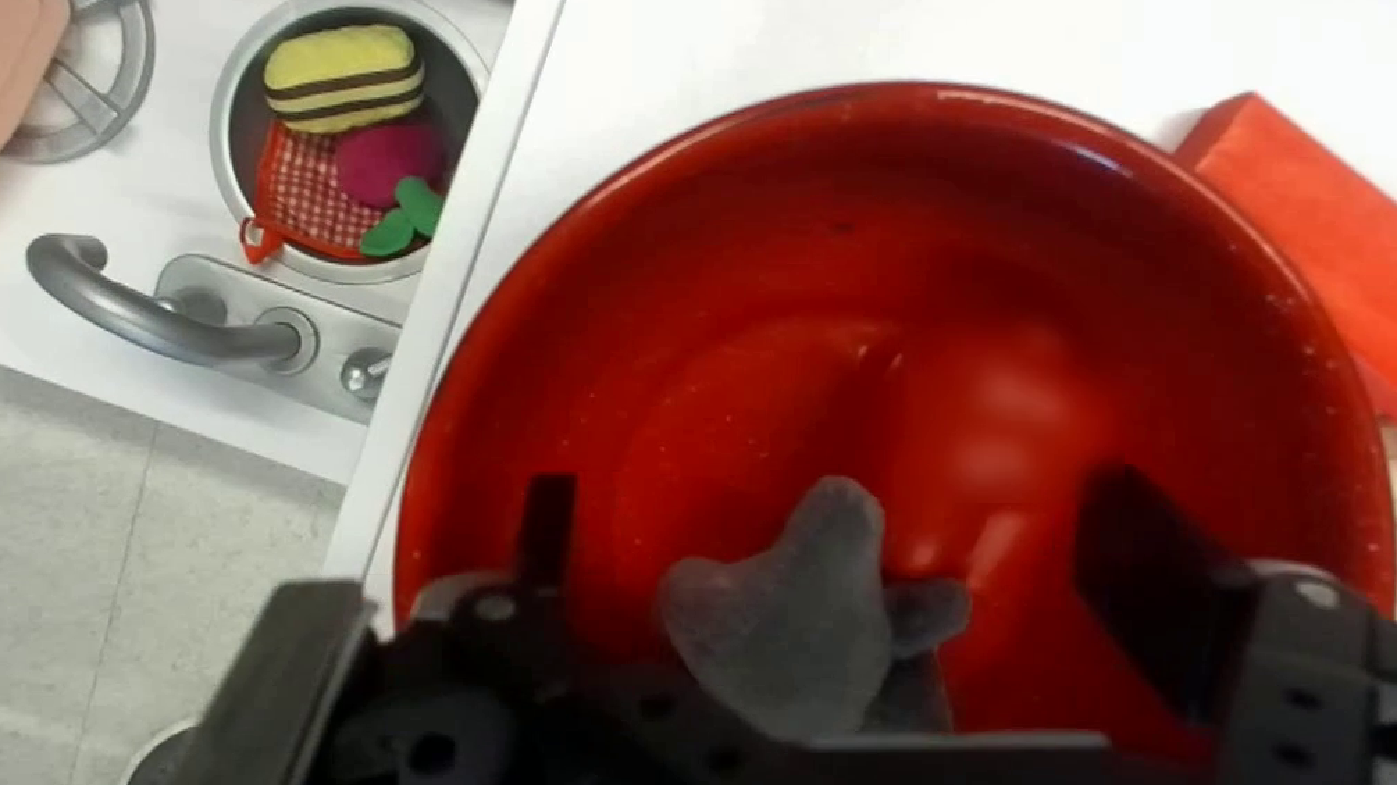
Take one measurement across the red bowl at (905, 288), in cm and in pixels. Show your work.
Physical span ≈ 14.2 cm
Opposite edges: (481, 312), (1388, 491)
Span in the image = √((1388 - 481)² + (491 - 312)²) = 924 px
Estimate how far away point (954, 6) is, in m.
0.212
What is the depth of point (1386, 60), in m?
0.216
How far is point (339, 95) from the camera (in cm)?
57.9
